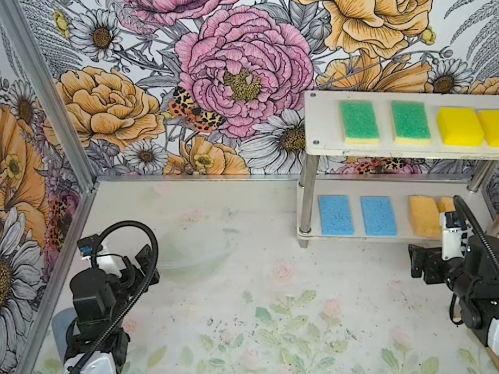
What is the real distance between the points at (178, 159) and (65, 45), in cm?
41.1
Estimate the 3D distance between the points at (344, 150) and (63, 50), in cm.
71.1
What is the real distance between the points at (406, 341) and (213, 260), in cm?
50.4
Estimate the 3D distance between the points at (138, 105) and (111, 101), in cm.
6.9
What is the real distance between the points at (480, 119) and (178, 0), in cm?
68.7
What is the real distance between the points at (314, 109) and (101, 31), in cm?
52.4
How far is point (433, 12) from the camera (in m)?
0.923
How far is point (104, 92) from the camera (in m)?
1.071
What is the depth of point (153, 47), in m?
0.984
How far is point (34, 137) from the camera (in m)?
1.009
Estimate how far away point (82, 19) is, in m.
0.929
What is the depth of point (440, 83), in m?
1.059
